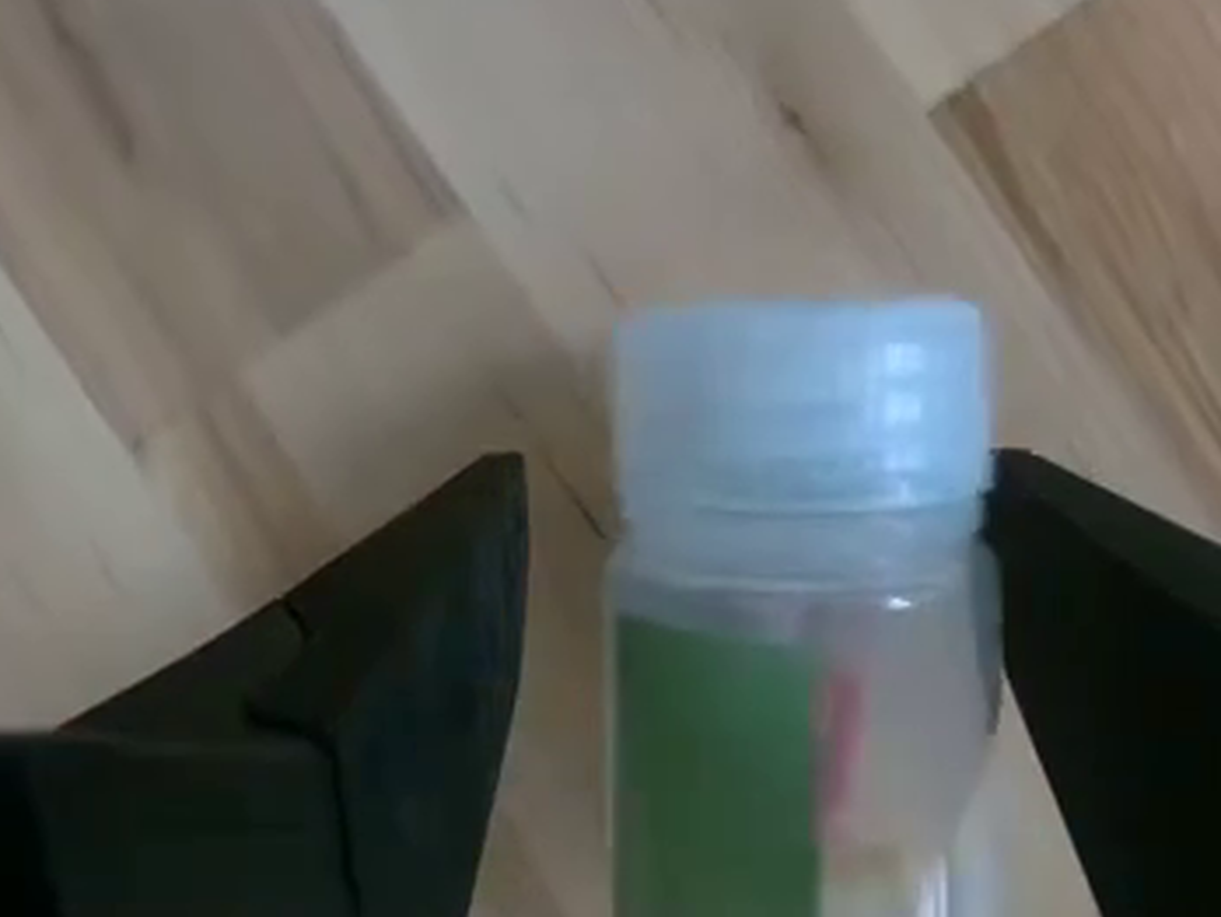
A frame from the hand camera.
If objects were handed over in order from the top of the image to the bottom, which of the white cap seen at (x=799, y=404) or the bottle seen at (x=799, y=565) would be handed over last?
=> The bottle.
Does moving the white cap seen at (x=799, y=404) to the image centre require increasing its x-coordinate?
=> No.
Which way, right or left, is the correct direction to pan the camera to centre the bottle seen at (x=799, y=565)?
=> Right.
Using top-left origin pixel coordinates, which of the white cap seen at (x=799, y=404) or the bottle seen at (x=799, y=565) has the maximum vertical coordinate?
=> The bottle.
